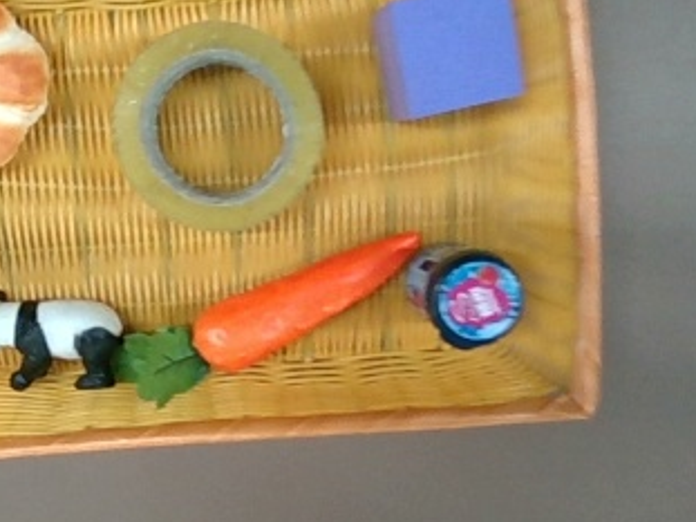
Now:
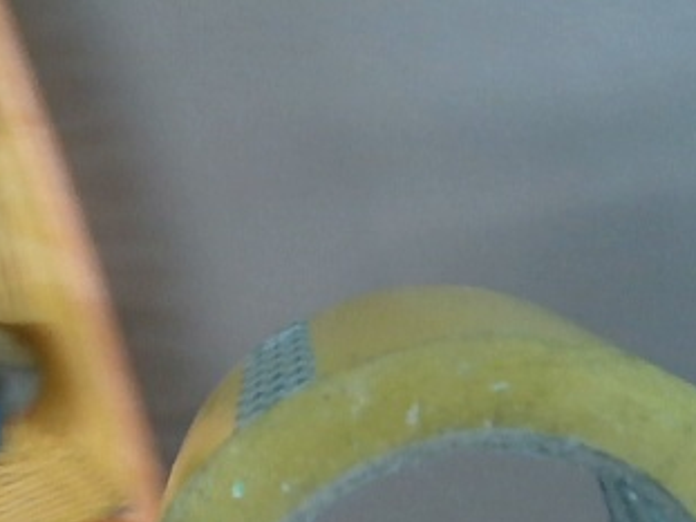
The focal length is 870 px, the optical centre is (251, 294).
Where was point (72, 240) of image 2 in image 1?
[593, 191]
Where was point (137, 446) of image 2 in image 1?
[595, 347]
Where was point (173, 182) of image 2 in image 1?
[614, 168]
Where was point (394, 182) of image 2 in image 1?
out of view
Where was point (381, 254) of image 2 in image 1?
out of view
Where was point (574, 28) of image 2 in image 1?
out of view
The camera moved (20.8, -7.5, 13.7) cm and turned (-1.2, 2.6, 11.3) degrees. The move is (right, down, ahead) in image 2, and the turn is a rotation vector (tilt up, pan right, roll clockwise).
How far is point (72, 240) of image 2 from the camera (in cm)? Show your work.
Match in image 1: (593, 191)
Lens distortion: small
Without the rotation = (593, 191) rotated by (1.2, -2.6, -11.3) degrees = (521, 114)
Shift in x = 521 - 72 = 449 px
Pixels from centre = 521 - 251 = 270 px
Depth = (focal length · move right - pixels from centre · move ahead) / shift = (870 · 20.8 - 270 · 13.7) / 449 = (18096 - 3699) / 449 = 14397 / 449 = 32.1 cm
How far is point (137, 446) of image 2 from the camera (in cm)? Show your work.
Match in image 1: (595, 347)
Lens distortion: small
Without the rotation = (595, 347) rotated by (1.2, -2.6, -11.3) degrees = (552, 265)
Shift in x = 552 - 137 = 415 px
Pixels from centre = 552 - 251 = 301 px
Depth = (focal length · move right - pixels from centre · move ahead) / shift = (870 · 20.8 - 301 · 13.7) / 415 = (18096 - 4123.7) / 415 = 13972.3 / 415 = 33.7 cm
